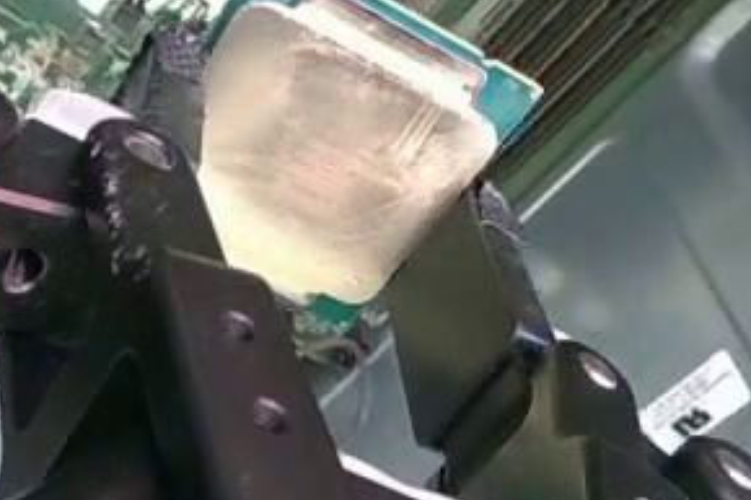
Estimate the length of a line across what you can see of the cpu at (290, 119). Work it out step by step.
True size ~ 4.0 cm
Edges: (206, 71), (444, 207)
Size in pixels = sqrt((444 - 206)**2 + (207 - 71)**2) = 274 px
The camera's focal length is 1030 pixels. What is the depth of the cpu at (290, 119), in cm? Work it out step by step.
Distance = focal length * true size / size in pixels = 1030 * 4.0 / 274 = 15.0 cm
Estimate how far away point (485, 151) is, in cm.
14.5
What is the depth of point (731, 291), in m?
0.241
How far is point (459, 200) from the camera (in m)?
0.150
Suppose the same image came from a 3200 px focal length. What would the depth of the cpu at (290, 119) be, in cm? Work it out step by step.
Distance = focal length * true size / size in pixels = 3200 * 4.0 / 274 = 46.7 cm
